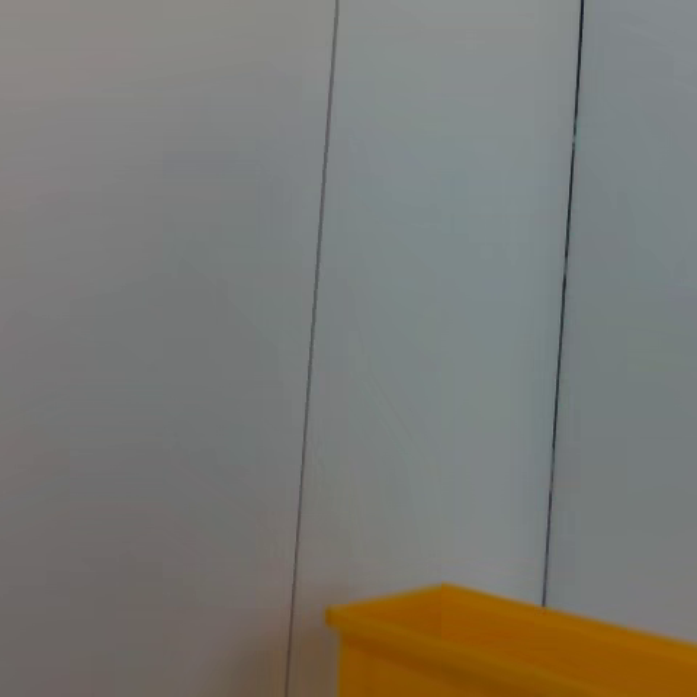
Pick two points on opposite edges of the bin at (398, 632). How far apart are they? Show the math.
Physical size ≈ 19.2 cm
Opposite edges: (340, 641), (674, 641)
Size in the image = 674 − 340 = 334 px
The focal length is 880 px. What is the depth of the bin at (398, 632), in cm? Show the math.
Distance = focal length × physical size ÷ size in the image = 880 × 19.2 ÷ 334 = 50.6 cm
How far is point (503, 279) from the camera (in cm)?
81.1
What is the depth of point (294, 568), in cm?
60.5
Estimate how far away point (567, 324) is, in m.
0.900
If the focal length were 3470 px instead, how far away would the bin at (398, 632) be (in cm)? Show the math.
Distance = focal length × physical size ÷ size in the image = 3470 × 19.2 ÷ 334 = 199.5 cm
